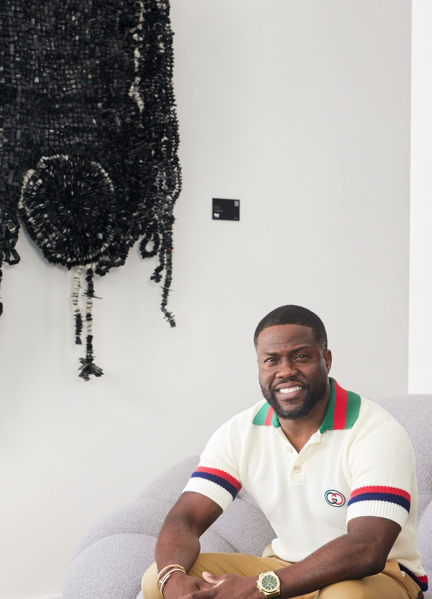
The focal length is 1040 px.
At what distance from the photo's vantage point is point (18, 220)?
131 inches

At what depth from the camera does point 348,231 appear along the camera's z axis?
4199mm

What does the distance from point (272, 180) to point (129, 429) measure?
110cm

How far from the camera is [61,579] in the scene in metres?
3.47

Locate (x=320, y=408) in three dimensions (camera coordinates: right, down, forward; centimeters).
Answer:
(21, 22, 207)

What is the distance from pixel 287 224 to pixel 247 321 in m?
0.41

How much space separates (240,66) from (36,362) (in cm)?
136

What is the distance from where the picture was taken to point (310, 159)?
162 inches

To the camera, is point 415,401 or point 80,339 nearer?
point 415,401

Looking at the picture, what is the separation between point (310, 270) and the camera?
409 cm

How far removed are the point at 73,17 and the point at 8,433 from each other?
136 cm

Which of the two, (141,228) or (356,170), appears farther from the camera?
(356,170)

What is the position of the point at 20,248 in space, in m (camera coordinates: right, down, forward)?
(-0.63, -0.17, 3.36)

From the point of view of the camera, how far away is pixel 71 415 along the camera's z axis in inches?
138

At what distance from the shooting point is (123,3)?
352 centimetres

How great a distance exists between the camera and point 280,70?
4.03 meters

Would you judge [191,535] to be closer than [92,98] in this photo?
Yes

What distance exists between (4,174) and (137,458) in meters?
1.10

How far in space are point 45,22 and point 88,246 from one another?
2.35 ft

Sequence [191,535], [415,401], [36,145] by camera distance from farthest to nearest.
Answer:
1. [36,145]
2. [415,401]
3. [191,535]

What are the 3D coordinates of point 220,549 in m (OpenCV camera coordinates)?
(0.01, 0.58, 2.38)

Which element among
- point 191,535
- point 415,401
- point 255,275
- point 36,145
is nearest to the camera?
point 191,535

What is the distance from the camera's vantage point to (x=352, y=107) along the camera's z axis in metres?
4.23
